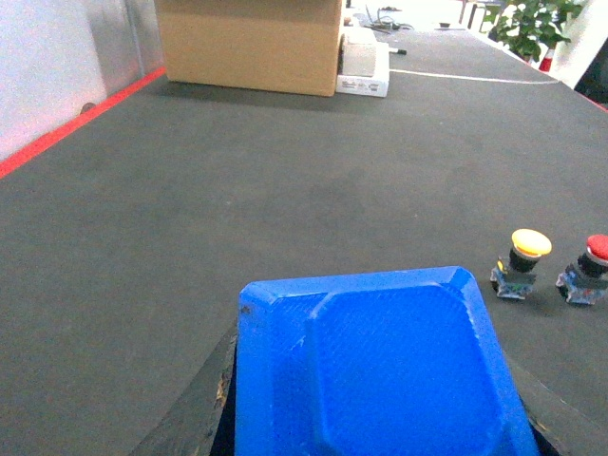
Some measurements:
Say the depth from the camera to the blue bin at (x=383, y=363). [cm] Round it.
6 cm
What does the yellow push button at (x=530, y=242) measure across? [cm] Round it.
4 cm
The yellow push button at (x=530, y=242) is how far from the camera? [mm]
401 mm
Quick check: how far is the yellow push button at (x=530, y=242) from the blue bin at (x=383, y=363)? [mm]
401 mm
